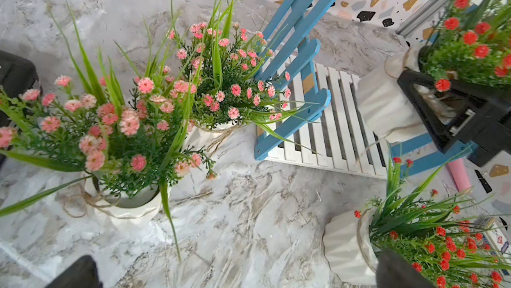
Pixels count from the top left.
the pink plant near (3, 134) left/right from fingers ... Left 12.4 centimeters
EE vertical move in image to aim at the pink plant near (3, 134) ... Up
the pink plant near (3, 134) forward distance from tips along the approach axis ... 6.2 centimeters
